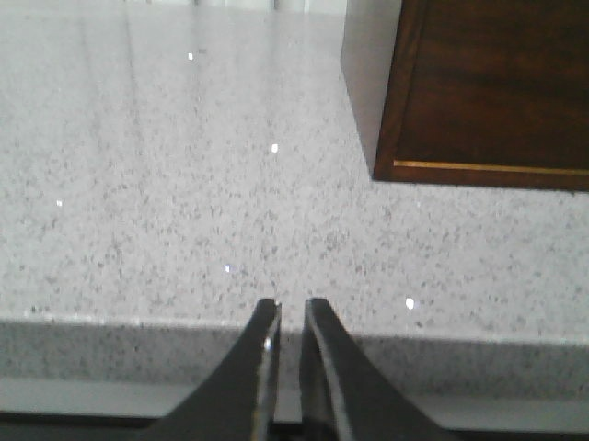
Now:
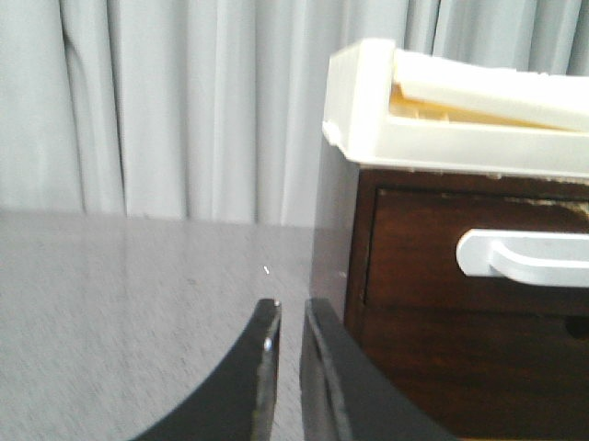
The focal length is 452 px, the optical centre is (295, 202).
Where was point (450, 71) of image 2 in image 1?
out of view
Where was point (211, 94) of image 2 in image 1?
out of view
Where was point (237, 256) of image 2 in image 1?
[255, 34]
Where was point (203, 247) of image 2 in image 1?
[215, 26]
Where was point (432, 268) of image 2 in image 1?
out of view
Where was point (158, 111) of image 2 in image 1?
out of view
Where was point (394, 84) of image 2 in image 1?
out of view
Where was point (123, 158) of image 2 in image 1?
out of view
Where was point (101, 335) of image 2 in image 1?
[102, 87]
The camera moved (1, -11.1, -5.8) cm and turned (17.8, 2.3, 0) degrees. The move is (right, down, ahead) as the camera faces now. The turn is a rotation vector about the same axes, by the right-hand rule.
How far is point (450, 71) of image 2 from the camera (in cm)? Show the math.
Match in image 1: out of view, so can't triangulate
Estimated depth ≈ 28.2 cm
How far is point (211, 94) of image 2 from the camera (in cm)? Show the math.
Match in image 1: out of view, so can't triangulate
Estimated depth ≈ 78.5 cm
